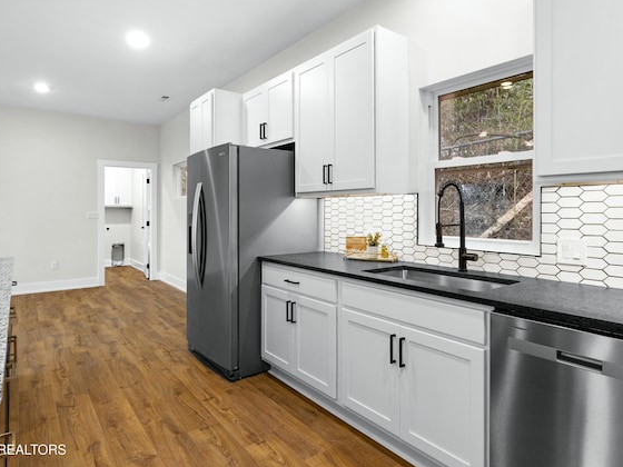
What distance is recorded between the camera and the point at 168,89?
5.15 metres

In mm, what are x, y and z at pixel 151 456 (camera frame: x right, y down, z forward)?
(-816, 1142, 2045)

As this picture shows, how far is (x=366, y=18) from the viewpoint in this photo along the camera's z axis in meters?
2.98

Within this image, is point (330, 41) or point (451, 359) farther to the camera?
point (330, 41)

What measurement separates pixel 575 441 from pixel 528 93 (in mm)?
1708

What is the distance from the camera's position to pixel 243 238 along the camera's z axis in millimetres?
2906

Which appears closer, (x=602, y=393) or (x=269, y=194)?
(x=602, y=393)

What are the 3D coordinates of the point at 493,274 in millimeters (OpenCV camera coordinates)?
(998, 223, 2142)

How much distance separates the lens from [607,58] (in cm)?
143

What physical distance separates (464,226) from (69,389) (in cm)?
287

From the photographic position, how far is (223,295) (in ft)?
9.68

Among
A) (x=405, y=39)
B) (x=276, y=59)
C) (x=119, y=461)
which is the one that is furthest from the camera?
(x=276, y=59)

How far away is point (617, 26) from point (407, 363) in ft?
5.21

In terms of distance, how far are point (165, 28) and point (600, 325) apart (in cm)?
374

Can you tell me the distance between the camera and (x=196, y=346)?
3402 millimetres

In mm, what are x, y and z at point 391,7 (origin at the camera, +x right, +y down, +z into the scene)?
(560, -1589, 2766)

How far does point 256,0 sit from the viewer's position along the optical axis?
3.01 m

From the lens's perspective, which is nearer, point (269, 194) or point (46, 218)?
point (269, 194)

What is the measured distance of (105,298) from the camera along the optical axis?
577 centimetres

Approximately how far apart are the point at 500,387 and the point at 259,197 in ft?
6.69

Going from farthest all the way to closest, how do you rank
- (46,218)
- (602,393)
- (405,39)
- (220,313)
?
(46,218) > (220,313) > (405,39) > (602,393)

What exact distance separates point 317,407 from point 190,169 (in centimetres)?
219

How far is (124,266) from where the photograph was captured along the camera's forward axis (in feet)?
29.5
